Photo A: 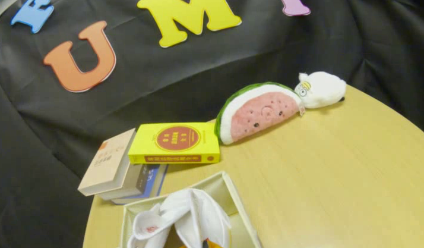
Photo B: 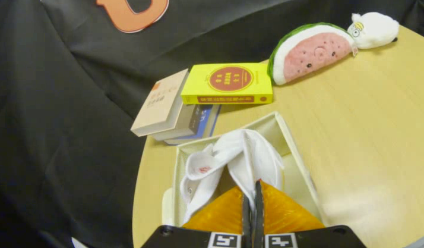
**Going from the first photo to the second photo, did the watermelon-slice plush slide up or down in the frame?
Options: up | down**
up

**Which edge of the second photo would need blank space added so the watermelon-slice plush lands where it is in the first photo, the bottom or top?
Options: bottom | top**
top

